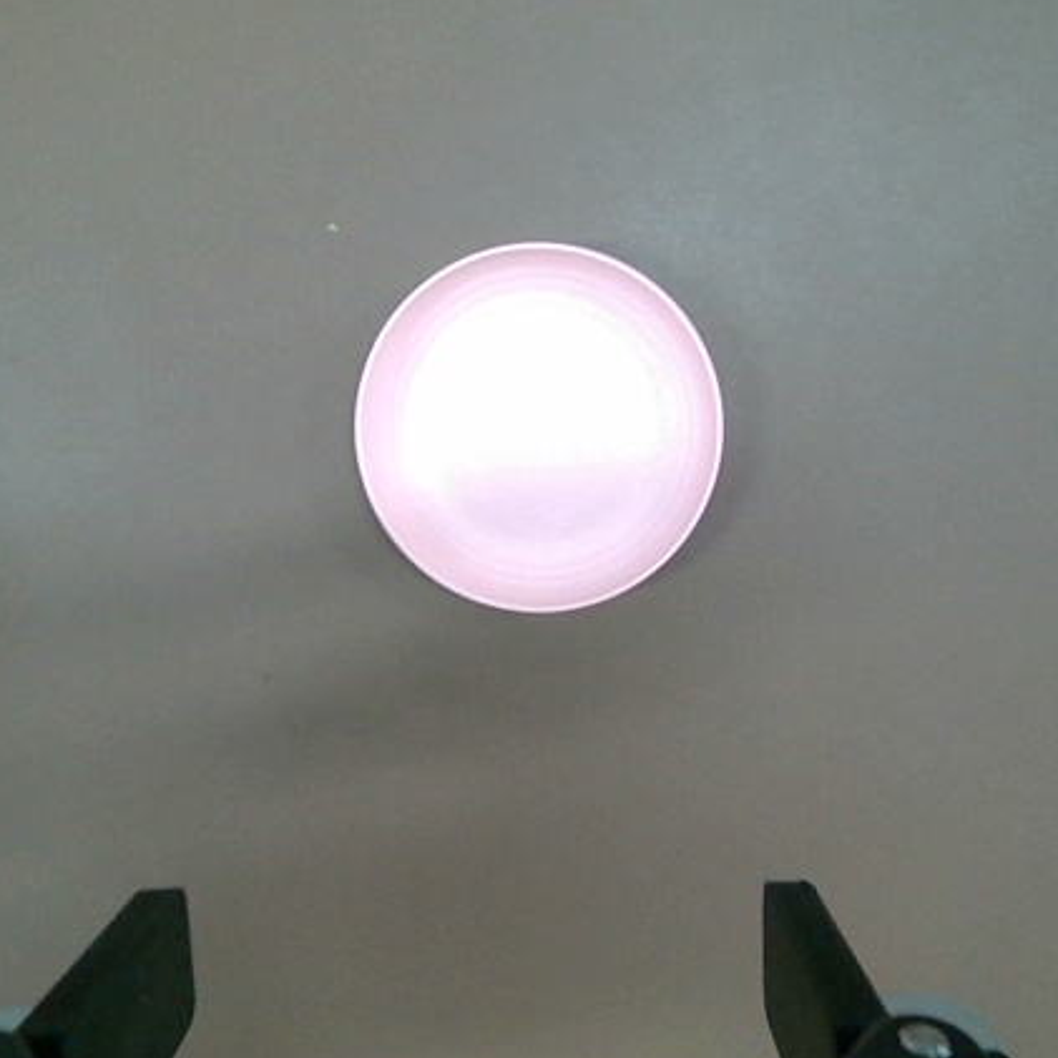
Prompt: Teleop here, how wide is the pink plate so I can set the jaws?
Response: 0.199 m

